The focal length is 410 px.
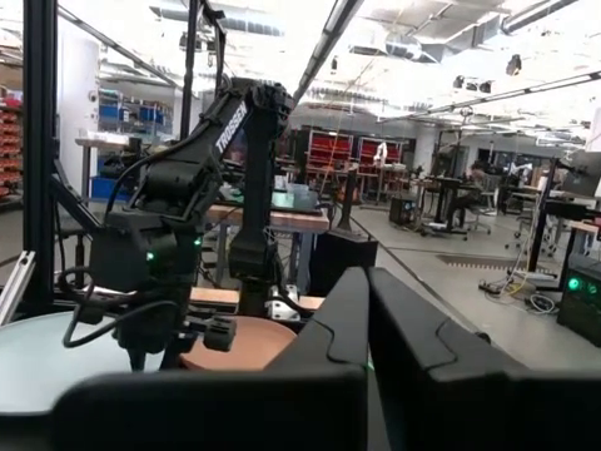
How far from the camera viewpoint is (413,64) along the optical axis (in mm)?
4760

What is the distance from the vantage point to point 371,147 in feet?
16.60

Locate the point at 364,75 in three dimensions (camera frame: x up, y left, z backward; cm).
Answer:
(178.6, -77.4, -480.2)

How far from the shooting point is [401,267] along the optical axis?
13.430 ft

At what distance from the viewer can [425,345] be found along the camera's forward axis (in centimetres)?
6.5

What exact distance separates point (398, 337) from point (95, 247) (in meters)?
0.38

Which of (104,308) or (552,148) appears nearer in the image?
(104,308)

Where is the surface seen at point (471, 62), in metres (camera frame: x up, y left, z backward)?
(1.951, -2.043, -4.717)

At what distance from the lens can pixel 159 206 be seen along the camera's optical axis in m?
0.45

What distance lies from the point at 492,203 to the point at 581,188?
159.4 cm

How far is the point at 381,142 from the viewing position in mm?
5030

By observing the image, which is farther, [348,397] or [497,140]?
[497,140]

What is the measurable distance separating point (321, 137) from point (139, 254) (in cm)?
465.5

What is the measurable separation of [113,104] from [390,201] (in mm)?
3416

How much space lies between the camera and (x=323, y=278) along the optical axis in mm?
2660

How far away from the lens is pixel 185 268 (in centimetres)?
45.0

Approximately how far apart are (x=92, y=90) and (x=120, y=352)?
4.38m

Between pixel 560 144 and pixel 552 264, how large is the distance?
5.762 feet

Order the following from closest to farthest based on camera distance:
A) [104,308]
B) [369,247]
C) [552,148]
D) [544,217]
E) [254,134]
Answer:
[104,308] → [254,134] → [369,247] → [544,217] → [552,148]

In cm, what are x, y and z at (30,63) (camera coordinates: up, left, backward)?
(24.3, 40.3, -62.5)

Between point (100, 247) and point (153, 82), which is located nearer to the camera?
point (100, 247)

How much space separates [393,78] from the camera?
4.80m

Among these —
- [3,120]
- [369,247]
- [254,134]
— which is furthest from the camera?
[3,120]
